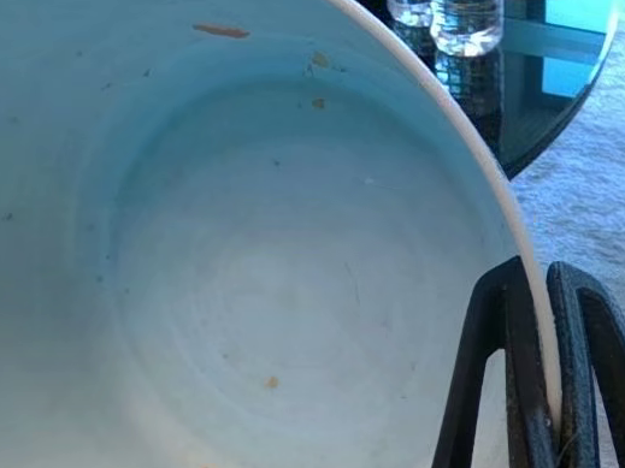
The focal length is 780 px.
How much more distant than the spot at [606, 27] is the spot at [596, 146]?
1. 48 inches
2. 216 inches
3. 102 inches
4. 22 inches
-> 4
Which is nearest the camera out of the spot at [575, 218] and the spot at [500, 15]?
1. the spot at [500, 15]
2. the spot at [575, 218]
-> 1
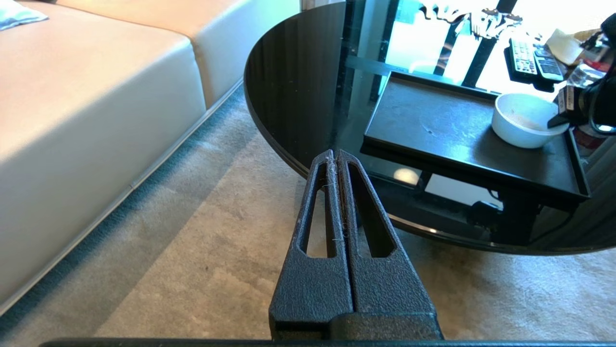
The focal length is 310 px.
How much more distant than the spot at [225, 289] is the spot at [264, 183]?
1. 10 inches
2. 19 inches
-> 1
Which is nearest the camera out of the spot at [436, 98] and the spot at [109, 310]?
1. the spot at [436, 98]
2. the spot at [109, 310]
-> 1
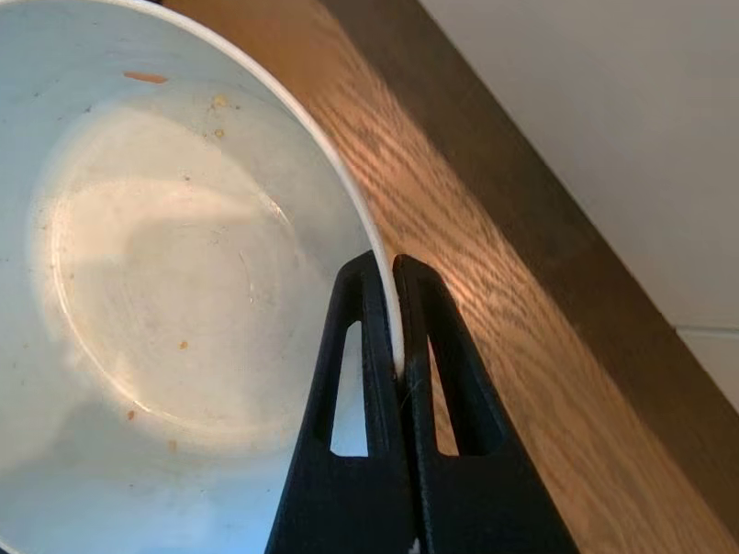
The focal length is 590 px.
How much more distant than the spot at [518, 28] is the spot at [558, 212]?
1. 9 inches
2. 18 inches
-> 1
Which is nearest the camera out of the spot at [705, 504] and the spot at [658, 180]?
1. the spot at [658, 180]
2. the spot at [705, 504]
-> 1
